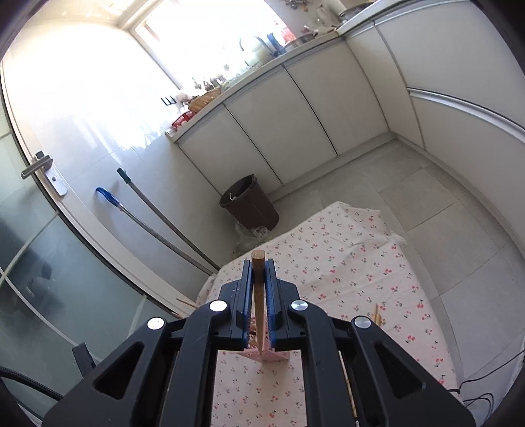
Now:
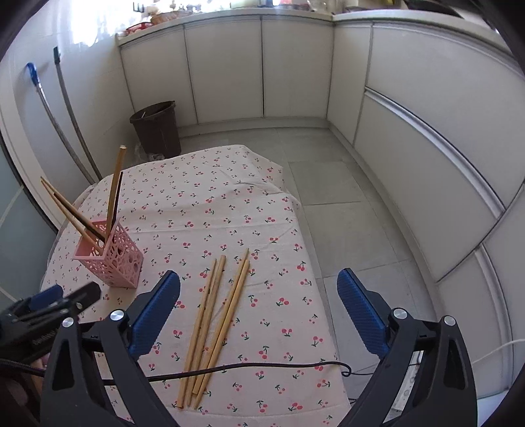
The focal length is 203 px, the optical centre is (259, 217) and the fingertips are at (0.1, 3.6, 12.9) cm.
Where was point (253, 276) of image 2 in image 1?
[385, 325]
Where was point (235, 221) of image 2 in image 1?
[360, 282]
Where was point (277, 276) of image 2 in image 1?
[403, 319]
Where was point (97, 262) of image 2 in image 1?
[254, 351]
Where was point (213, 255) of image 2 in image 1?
[349, 317]
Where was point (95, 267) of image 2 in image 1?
[251, 354]
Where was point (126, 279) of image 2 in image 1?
[279, 355]
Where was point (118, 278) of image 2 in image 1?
[272, 356]
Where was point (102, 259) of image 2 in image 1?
[259, 348]
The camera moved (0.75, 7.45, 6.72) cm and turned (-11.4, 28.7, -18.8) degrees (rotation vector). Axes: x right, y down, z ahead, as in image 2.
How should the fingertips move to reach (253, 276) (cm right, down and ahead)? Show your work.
In image 1: (385, 325)
Lens distortion: too large to triangulate
Estimated depth ≈ 29.5 cm
Right of the camera ≈ -0.8 cm
Down from the camera ≈ 8.9 cm
From the fingertips = (right, down, depth) - fingertips = (-0.8, 8.9, 29.5) - (0.1, 3.6, 12.9) = (-0.9, 5.3, 16.6) cm
Is that point where the fingertips would close? no
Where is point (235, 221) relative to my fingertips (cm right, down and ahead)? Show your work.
In image 1: (360, 282)
Lens distortion: too large to triangulate
Estimated depth ≈ 36.8 cm
Right of the camera ≈ -4.3 cm
Down from the camera ≈ 0.9 cm
From the fingertips = (right, down, depth) - fingertips = (-4.3, 0.9, 36.8) - (0.1, 3.6, 12.9) = (-4.4, -2.7, 23.9) cm
Is that point where the fingertips would close? no
